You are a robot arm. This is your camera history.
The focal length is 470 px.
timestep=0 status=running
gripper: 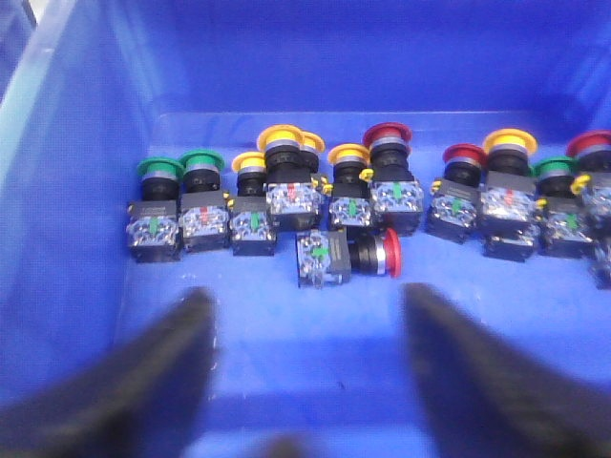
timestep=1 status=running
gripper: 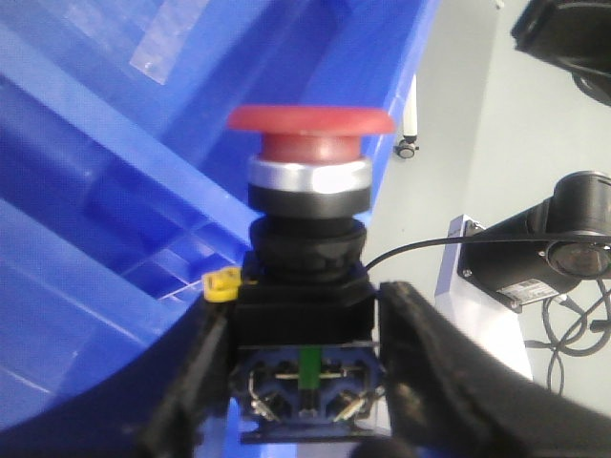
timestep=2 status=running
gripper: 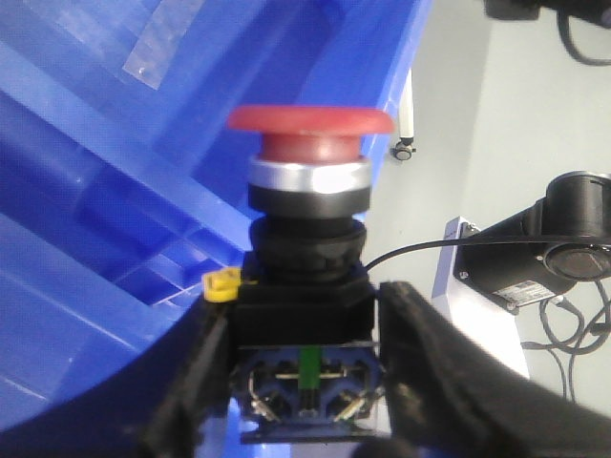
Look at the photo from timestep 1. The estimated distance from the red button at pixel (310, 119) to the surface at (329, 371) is 5.9 cm.
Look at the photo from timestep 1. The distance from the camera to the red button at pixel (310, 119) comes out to 9.4 cm.
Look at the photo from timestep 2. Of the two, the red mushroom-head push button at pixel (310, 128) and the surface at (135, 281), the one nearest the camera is the red mushroom-head push button at pixel (310, 128).
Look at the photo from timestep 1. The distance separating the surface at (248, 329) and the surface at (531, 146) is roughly 220.2 cm.
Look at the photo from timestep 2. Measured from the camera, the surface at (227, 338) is 10.2 cm away.
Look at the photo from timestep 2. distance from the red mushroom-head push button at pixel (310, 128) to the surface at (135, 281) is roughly 21.2 cm
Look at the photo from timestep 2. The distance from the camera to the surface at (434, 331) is 9.0 cm.
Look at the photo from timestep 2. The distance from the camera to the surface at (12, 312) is 15.6 cm.
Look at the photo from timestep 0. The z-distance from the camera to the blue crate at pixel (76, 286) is 27.3 cm.
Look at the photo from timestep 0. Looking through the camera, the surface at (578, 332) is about 33.7 cm away.
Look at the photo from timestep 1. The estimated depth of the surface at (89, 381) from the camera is 26.1 cm.
